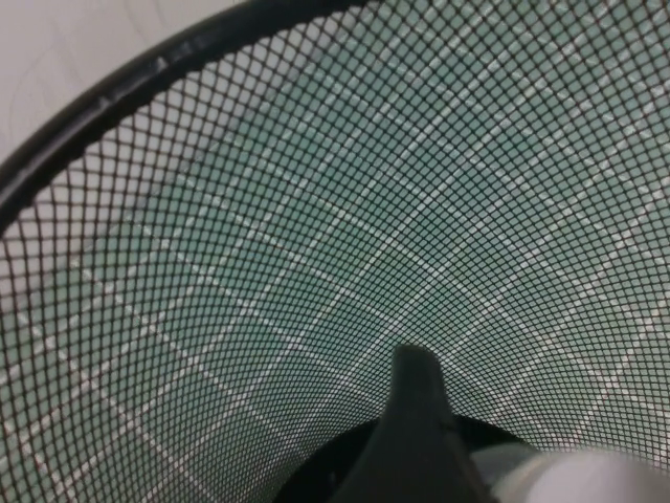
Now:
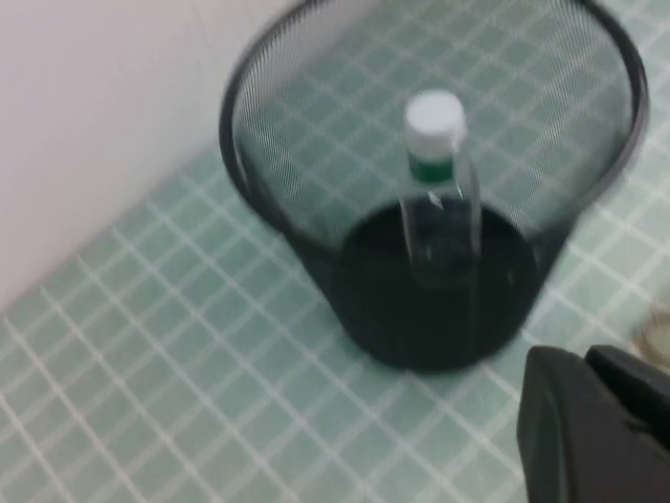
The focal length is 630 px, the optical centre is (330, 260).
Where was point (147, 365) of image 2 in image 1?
out of view
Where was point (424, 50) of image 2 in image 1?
[354, 152]
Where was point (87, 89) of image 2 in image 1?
out of view
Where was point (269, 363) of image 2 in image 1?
out of view
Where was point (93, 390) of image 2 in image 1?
out of view
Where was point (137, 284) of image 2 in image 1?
out of view
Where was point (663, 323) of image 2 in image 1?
out of view
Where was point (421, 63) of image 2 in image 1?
[351, 171]
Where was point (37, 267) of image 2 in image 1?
out of view
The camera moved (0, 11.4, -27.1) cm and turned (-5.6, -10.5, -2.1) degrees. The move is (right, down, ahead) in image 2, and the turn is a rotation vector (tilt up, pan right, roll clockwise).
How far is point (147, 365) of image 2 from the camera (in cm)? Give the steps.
In image 1: out of view, so can't triangulate
Depth by eye ≈ 61.7 cm
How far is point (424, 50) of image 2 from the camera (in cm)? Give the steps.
In image 1: (354, 152)
Lens distortion: small
With the camera's turn undone = (354, 152) rotated by (5.6, 10.5, 2.1) degrees = (479, 87)
Shift in x = 479 - 424 = 55 px
Pixels from centre = 479 - 330 = 149 px
Depth = (focal length * move right - pixels from centre * move ahead) / shift = (630 * 0 - 149 * (-27.1)) / 55 = (0 - (-4037.9)) / 55 = 4037.9 / 55 = 73.4 cm
